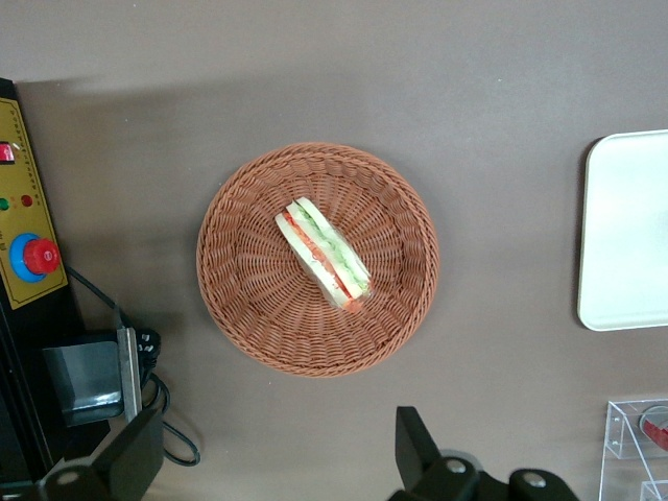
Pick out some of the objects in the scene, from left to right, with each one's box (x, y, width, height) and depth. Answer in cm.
yellow black control box: [0, 98, 67, 212]; 45.6 cm
brown wicker basket: [197, 143, 242, 234]; 53.2 cm
sandwich: [275, 197, 98, 115]; 42.4 cm
white tray: [578, 130, 90, 201]; 54.0 cm
clear acrylic box: [599, 400, 69, 101]; 61.6 cm

